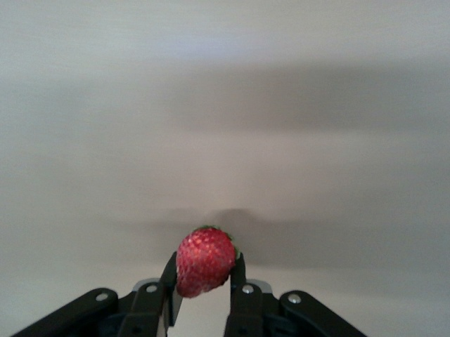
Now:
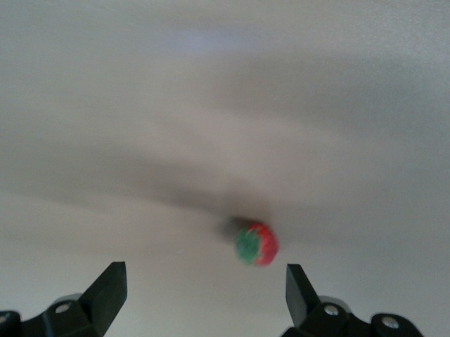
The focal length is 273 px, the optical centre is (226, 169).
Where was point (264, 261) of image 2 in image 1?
out of view
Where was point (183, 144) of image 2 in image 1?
out of view
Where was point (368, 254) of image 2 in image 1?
out of view
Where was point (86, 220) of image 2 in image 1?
[418, 254]
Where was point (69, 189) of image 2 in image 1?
[405, 211]
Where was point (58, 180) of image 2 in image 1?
[391, 202]
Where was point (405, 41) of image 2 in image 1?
out of view
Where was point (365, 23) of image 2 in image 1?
out of view
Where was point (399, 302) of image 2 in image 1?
out of view
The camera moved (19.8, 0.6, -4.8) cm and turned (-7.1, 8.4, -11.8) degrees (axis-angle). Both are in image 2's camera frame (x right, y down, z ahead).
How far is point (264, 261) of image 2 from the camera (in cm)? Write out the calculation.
In image 1: out of view, so can't triangulate
Depth by eye: about 20.4 cm
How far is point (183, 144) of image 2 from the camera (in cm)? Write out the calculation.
In image 1: out of view, so can't triangulate
Depth by eye: about 19.3 cm
